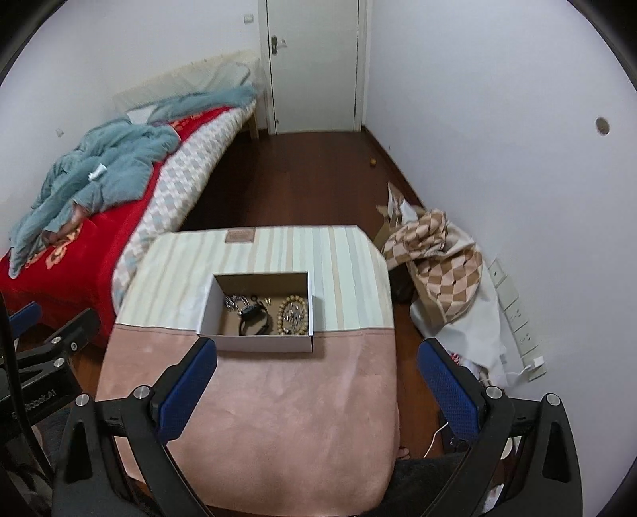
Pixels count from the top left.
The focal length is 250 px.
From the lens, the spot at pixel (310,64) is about 164.7 centimeters away.
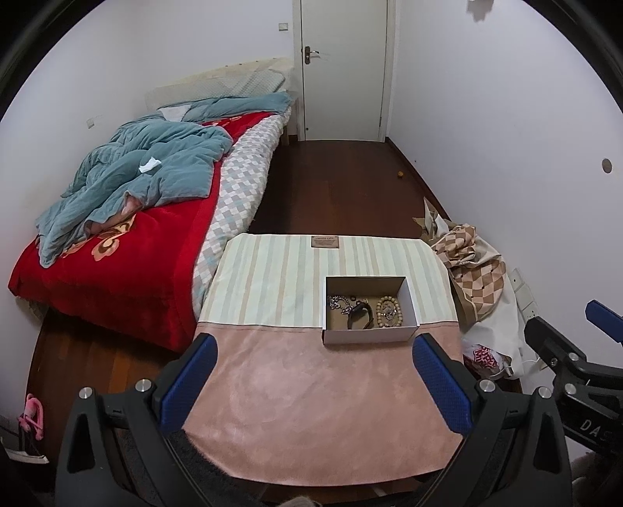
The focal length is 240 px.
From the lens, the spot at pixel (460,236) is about 86.7 centimeters away.
